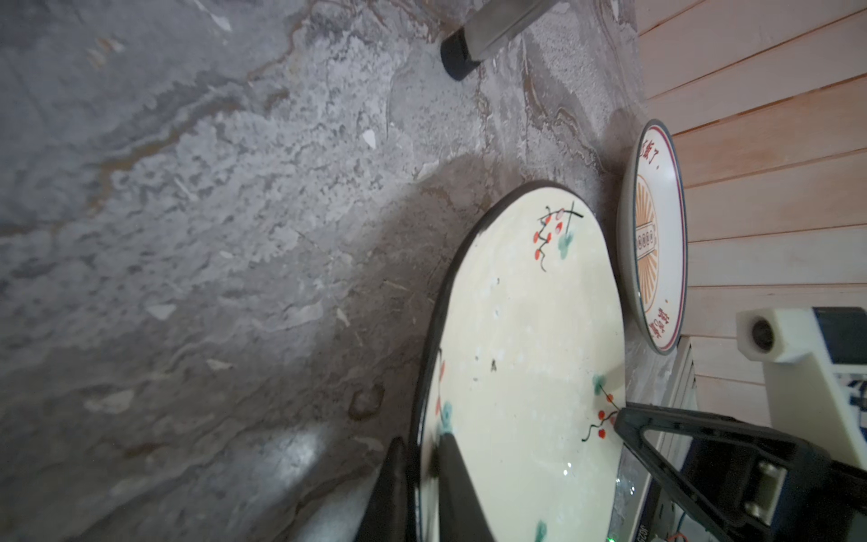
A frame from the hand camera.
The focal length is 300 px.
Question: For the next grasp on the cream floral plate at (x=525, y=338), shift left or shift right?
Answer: right

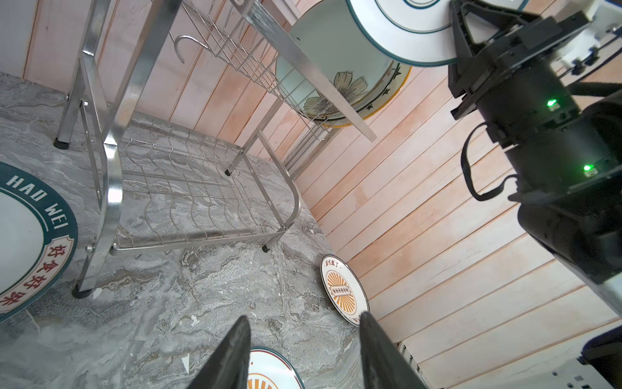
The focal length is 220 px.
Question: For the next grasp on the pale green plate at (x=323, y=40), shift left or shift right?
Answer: right

